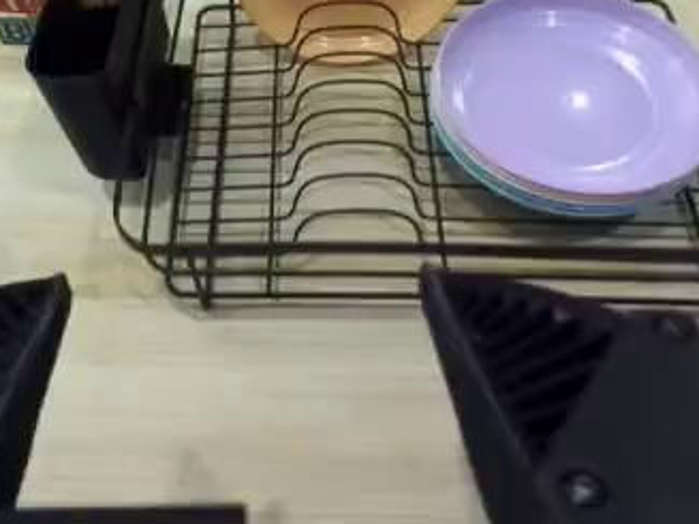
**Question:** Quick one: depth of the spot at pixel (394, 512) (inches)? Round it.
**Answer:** 17

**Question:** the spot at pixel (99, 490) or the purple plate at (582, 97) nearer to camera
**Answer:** spot at pixel (99, 490)

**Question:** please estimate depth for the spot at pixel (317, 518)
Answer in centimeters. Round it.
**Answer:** 43

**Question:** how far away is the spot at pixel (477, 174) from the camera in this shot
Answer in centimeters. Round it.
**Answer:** 50

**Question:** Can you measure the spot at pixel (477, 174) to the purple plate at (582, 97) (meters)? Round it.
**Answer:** 0.10

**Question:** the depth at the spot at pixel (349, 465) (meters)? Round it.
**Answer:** 0.45

